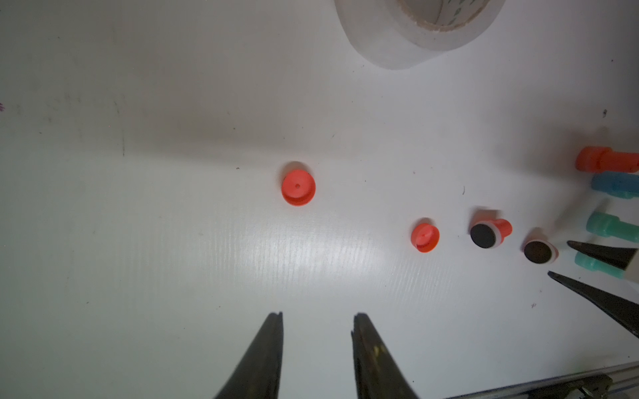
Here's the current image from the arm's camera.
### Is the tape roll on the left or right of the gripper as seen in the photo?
right

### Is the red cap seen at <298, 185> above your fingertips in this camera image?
yes

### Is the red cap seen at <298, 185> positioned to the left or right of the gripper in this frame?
left

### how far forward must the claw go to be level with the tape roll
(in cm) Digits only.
8.5

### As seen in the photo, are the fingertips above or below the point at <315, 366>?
above

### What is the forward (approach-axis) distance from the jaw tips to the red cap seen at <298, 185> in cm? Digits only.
9.6

